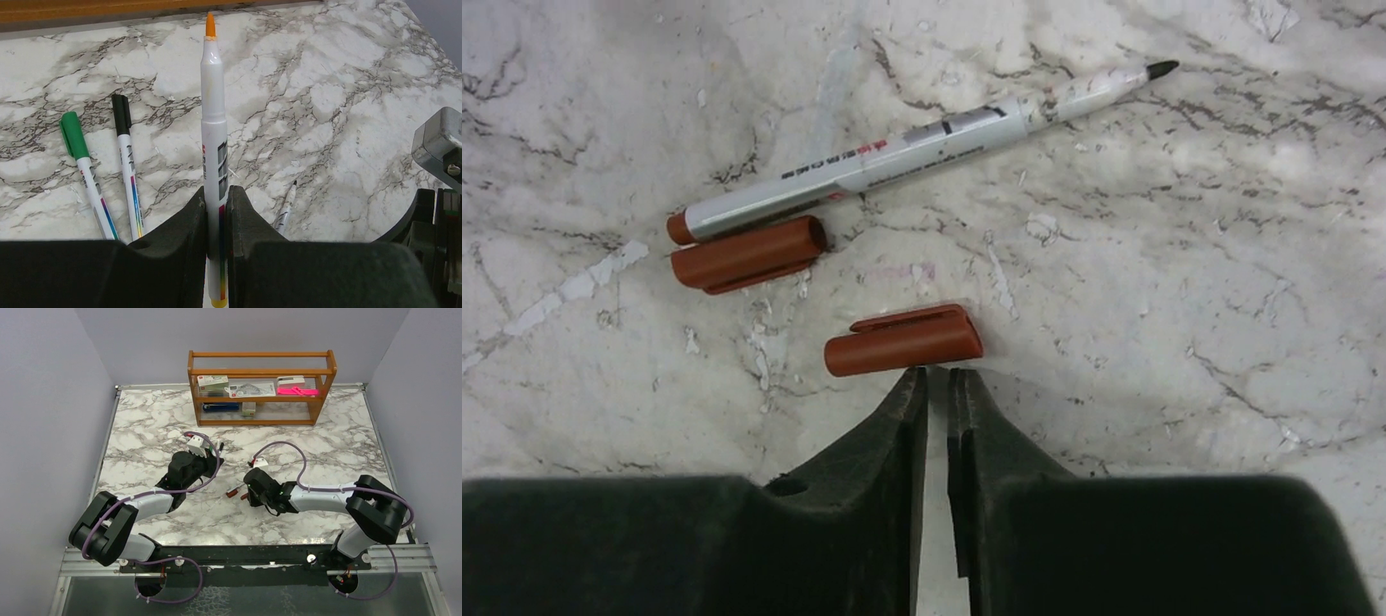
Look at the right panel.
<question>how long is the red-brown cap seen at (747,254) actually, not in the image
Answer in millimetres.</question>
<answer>Looks like 42 millimetres.</answer>
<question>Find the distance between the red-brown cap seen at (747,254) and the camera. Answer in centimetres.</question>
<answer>14.6 centimetres from the camera.</answer>
